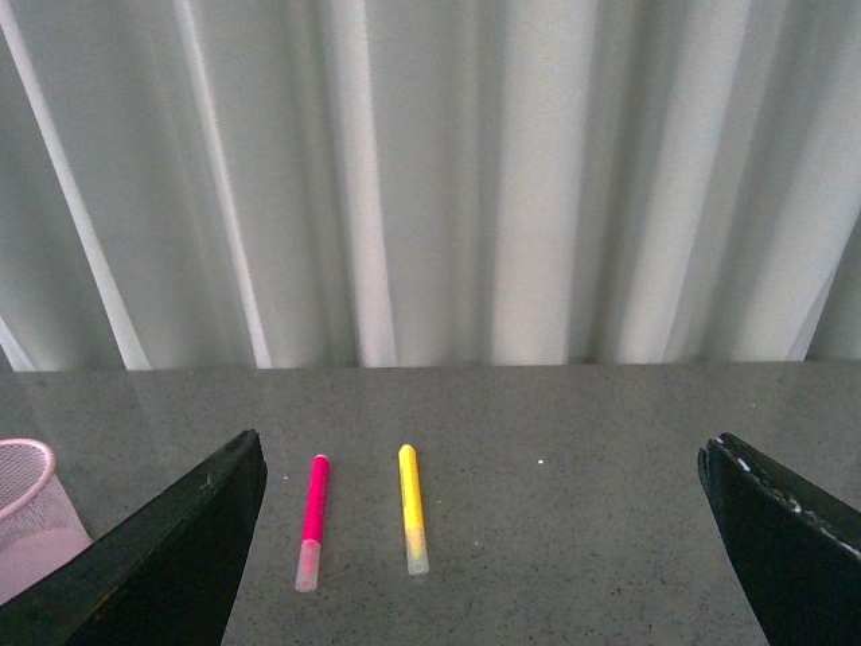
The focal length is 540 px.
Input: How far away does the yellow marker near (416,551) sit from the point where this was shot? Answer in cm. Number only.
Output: 41
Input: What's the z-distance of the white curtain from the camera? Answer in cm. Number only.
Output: 60
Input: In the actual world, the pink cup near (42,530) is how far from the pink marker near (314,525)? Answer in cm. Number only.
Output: 19
